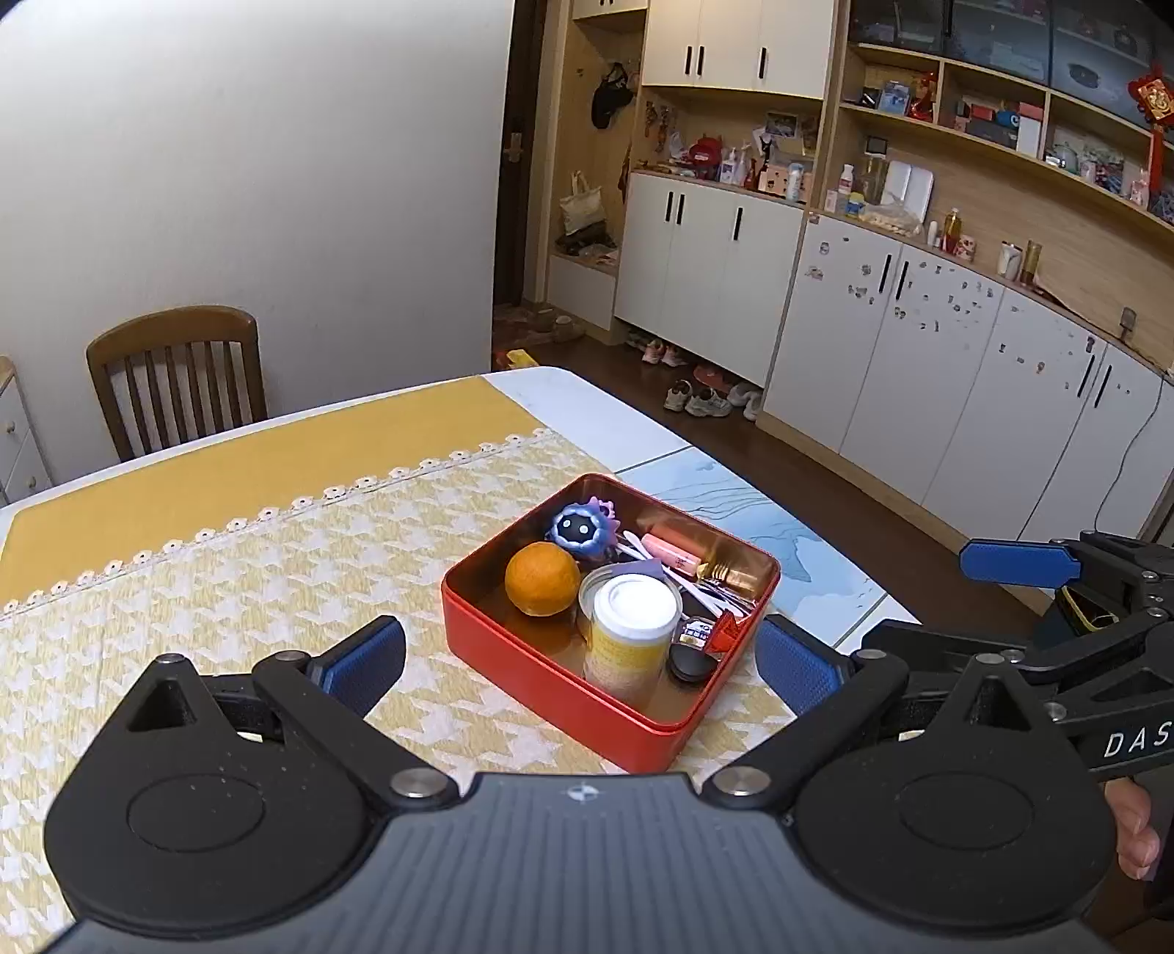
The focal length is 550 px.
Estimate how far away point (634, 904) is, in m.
0.041
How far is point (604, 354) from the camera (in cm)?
282.9
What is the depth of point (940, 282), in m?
1.477
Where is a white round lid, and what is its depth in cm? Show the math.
Pixel: (637, 607)
Endpoints: (595, 598), (677, 618)
Apparent size = √((677 - 595)² + (618 - 598)²) = 84 px
Actual size ≈ 4.4 cm
Depth = focal length × actual size / apparent size = 550 × 4.4 / 84 = 28.8 cm
